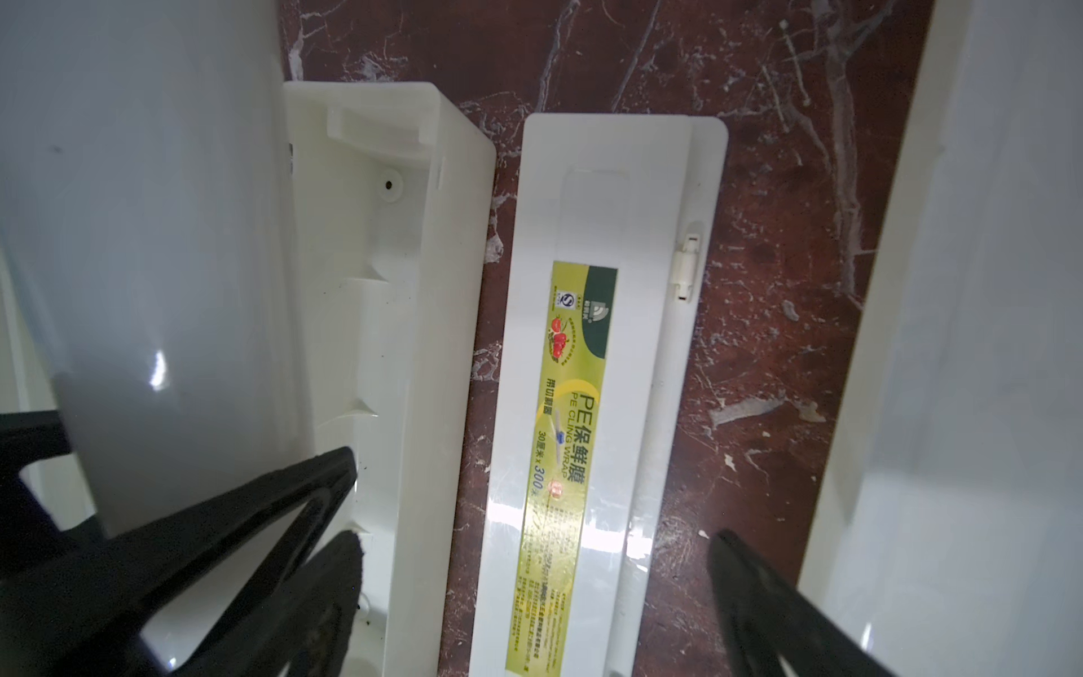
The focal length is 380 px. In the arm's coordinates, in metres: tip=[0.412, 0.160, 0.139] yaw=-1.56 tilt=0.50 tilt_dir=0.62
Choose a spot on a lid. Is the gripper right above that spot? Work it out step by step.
Lid: at (590, 375)
Spot straight below the gripper: (592, 433)
Gap right in the image ≈ -0.001 m
Gap up in the image ≈ 0.027 m
Image right, in the arm's axes = (cos(yaw), sin(yaw)) = (cos(-1.56), sin(-1.56)) = (0.011, -1.000)
Image up, in the arm's axes = (-sin(yaw), cos(yaw)) = (1.000, 0.011)
Move = gap right × image right + gap up × image up = -0.001 × (0.011, -1.000) + 0.027 × (1.000, 0.011) = (0.027, 0.001) m
Target = tip + move = (0.412, 0.160) + (0.027, 0.001) = (0.439, 0.161) m
Distance to move = √(0.027² + 0.001²) = 0.027 m
Lined up (within 0.02 m)? 0.027 ≥ 0.02, so no
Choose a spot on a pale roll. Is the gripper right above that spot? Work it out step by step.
Pale roll: at (170, 249)
Spot straight below the gripper: (592, 433)
Gap right in the image ≈ -0.083 m
Gap up in the image ≈ 0.069 m
Image right, in the arm's axes = (cos(yaw), sin(yaw)) = (cos(-1.56), sin(-1.56)) = (0.011, -1.000)
Image up, in the arm's axes = (-sin(yaw), cos(yaw)) = (1.000, 0.011)
Move = gap right × image right + gap up × image up = -0.083 × (0.011, -1.000) + 0.069 × (1.000, 0.011) = (0.068, 0.084) m
Target = tip + move = (0.412, 0.160) + (0.068, 0.084) = (0.480, 0.244) m
Distance to move = √(0.068² + 0.084²) = 0.108 m
Lined up (within 0.02 m)? 0.108 ≥ 0.02, so no
